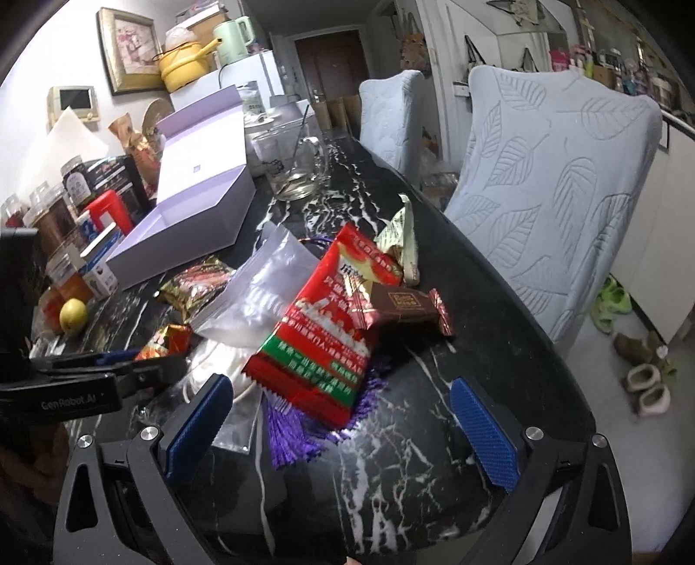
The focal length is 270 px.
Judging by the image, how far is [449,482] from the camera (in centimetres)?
9.5

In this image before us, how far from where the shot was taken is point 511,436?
0.061 meters

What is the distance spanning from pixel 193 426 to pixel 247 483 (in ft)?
0.224

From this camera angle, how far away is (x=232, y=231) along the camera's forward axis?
12.71 inches

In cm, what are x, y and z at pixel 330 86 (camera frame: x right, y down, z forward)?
(-15.7, -298.3, 293.6)

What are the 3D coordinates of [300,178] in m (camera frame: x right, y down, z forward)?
(-0.061, -0.172, 0.362)

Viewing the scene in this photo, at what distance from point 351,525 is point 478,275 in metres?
0.188

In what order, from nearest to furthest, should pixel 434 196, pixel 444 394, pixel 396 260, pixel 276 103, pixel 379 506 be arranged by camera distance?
pixel 379 506 → pixel 444 394 → pixel 396 260 → pixel 276 103 → pixel 434 196

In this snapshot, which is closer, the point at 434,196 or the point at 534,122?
the point at 534,122

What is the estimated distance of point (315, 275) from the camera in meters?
0.155

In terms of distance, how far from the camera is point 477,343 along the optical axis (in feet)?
0.485

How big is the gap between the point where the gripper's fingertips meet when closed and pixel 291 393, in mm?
28

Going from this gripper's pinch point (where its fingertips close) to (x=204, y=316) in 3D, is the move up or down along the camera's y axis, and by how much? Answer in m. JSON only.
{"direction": "up", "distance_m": 0.026}

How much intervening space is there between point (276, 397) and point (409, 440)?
77mm

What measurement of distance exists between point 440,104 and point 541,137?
67.29 inches

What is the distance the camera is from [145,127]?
53.7 cm

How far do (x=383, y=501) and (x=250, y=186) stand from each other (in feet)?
1.639

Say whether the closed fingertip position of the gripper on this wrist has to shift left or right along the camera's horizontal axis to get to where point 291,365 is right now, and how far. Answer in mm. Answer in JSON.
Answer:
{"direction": "left", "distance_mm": 25}

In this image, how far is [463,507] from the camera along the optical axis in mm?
84

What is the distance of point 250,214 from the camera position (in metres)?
0.387

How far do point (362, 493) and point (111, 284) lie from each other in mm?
485

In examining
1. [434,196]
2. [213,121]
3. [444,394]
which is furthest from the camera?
[434,196]

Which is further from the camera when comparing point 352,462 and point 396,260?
point 396,260

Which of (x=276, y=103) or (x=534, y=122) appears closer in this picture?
(x=534, y=122)

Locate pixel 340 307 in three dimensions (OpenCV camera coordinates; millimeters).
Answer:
(-1, 6, 149)

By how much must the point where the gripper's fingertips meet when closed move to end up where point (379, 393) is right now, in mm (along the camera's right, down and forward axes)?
(20, 16, 10)

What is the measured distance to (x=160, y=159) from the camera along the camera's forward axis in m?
0.503
